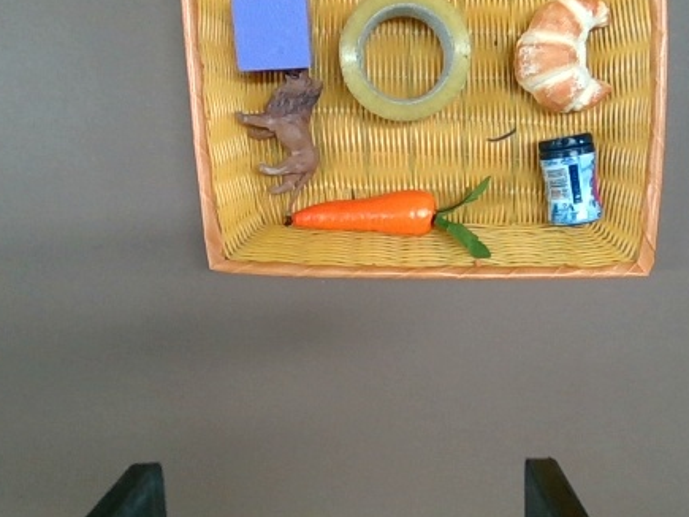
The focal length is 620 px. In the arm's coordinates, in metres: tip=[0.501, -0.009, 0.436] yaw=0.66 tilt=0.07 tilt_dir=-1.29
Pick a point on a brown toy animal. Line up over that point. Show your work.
Brown toy animal: at (289, 129)
Going straight down, the gripper lands at: (382, 231)
Gap right in the picture ≈ -0.082 m
Gap up in the picture ≈ 0.092 m
Picture right, in the arm's axes = (cos(yaw), sin(yaw)) = (cos(0.66), sin(0.66)) = (0.790, 0.613)
Picture up, in the arm's axes = (-sin(yaw), cos(yaw)) = (-0.613, 0.790)
Move = gap right * picture right + gap up * picture up = -0.082 * (0.790, 0.613) + 0.092 * (-0.613, 0.790) = (-0.121, 0.022) m
Goal = tip + move = (0.501, -0.009) + (-0.121, 0.022) = (0.380, 0.013) m
Length of the move = sqrt((-0.121)^2 + 0.022^2) = 0.123 m
Lined up before moving (within 0.02 m)? 0.123 >= 0.02, so no
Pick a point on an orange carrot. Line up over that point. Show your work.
Orange carrot: at (368, 213)
Going straight down, the gripper lands at: (382, 231)
Gap right in the picture ≈ -0.013 m
Gap up in the picture ≈ 0.016 m
Picture right, in the arm's axes = (cos(yaw), sin(yaw)) = (cos(0.66), sin(0.66)) = (0.790, 0.613)
Picture up, in the arm's axes = (-sin(yaw), cos(yaw)) = (-0.613, 0.790)
Move = gap right * picture right + gap up * picture up = -0.013 * (0.790, 0.613) + 0.016 * (-0.613, 0.790) = (-0.020, 0.005) m
Goal = tip + move = (0.501, -0.009) + (-0.020, 0.005) = (0.481, -0.004) m
Length of the move = sqrt((-0.020)^2 + 0.005^2) = 0.021 m
Lined up before moving (within 0.02 m)? 0.021 >= 0.02, so no
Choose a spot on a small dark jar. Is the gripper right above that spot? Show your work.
Small dark jar: at (569, 178)
Going straight down, the gripper lands at: (382, 231)
Gap right in the picture ≈ 0.162 m
Gap up in the picture ≈ 0.048 m
Picture right, in the arm's axes = (cos(yaw), sin(yaw)) = (cos(0.66), sin(0.66)) = (0.790, 0.613)
Picture up, in the arm's axes = (-sin(yaw), cos(yaw)) = (-0.613, 0.790)
Move = gap right * picture right + gap up * picture up = 0.162 * (0.790, 0.613) + 0.048 * (-0.613, 0.790) = (0.099, 0.137) m
Goal = tip + move = (0.501, -0.009) + (0.099, 0.137) = (0.600, 0.128) m
Length of the move = sqrt(0.099^2 + 0.137^2) = 0.169 m
Lined up (within 0.02 m)? 0.169 >= 0.02, so no
